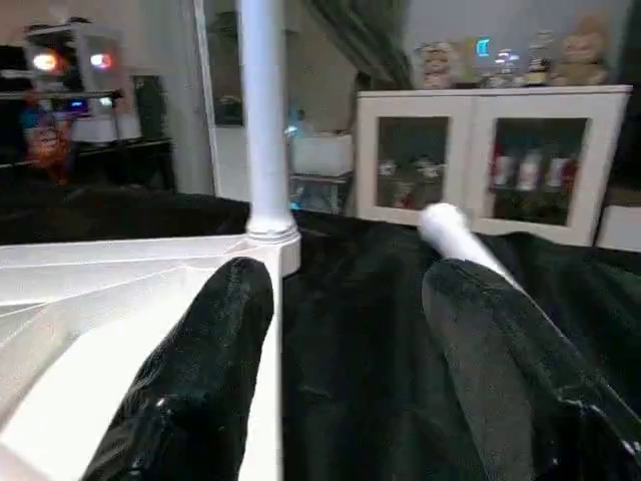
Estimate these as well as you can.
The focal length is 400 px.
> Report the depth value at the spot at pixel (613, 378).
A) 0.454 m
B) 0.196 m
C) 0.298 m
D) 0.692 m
C
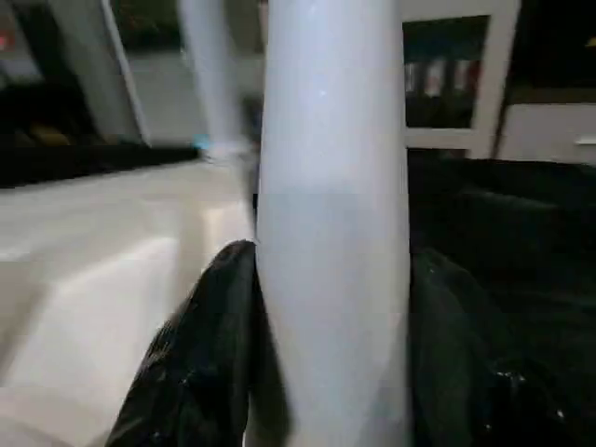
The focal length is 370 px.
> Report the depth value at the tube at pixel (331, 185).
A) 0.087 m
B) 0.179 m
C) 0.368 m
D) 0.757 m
A
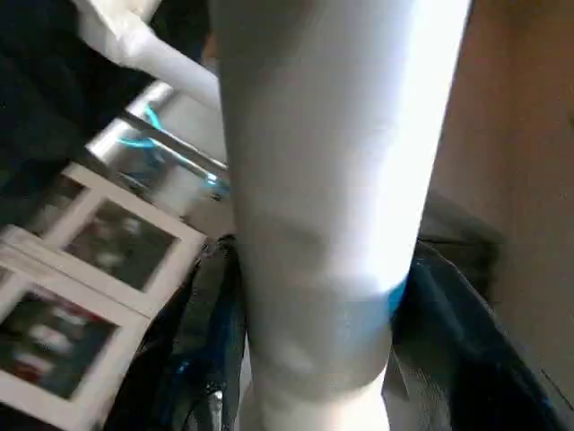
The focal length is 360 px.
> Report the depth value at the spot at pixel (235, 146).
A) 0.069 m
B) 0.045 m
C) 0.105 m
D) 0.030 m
A
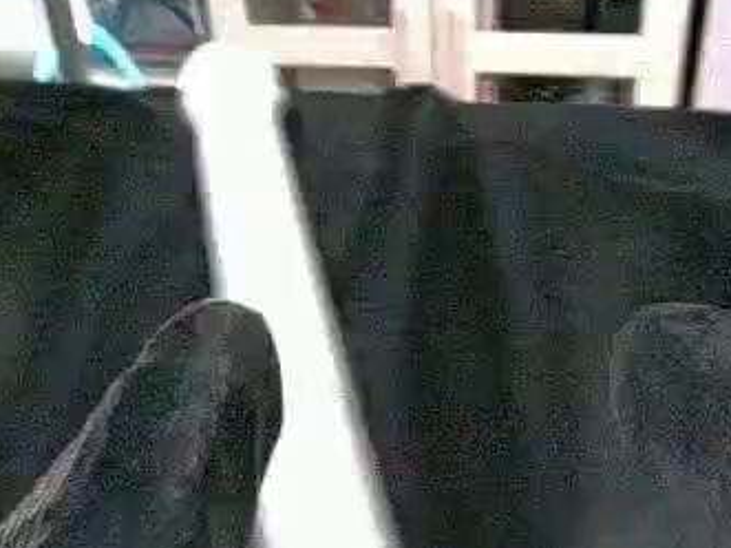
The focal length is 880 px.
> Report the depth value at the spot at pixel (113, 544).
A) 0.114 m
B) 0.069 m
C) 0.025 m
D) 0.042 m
B
